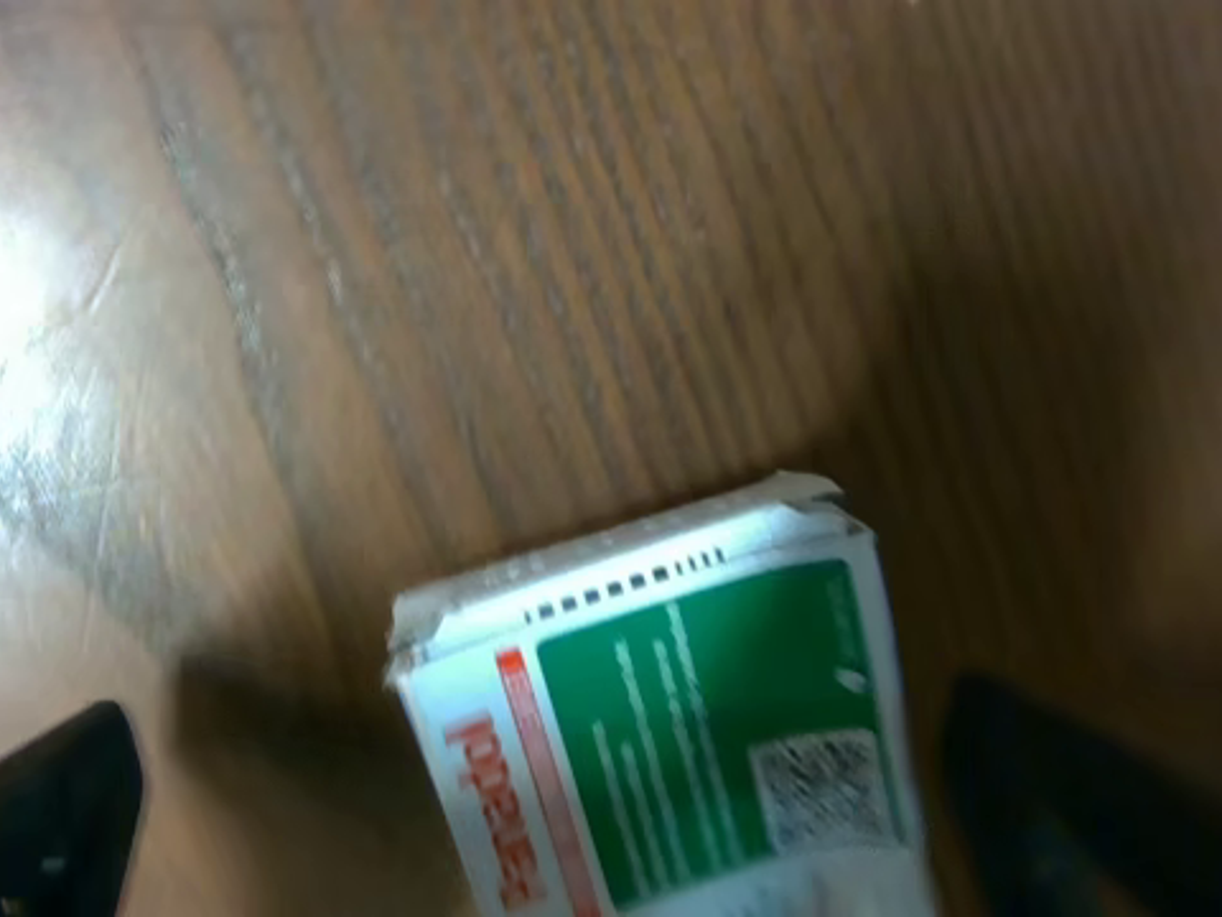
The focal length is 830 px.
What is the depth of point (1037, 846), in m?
0.08
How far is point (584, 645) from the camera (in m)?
0.09
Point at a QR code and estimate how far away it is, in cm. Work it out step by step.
Pixel: (818, 773)
Endpoints: (761, 802), (884, 782)
Apparent size = √((884 - 761)² + (802 - 782)²) = 125 px
True size ≈ 1.4 cm
Distance = focal length × true size / apparent size = 830 × 1.4 / 125 = 9.3 cm
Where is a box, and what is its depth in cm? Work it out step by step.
Pixel: (642, 676)
Endpoints: (426, 761), (899, 686)
Apparent size = √((899 - 426)² + (761 - 686)²) = 479 px
True size ≈ 5.2 cm
Distance = focal length × true size / apparent size = 830 × 5.2 / 479 = 9.0 cm
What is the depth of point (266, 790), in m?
0.11
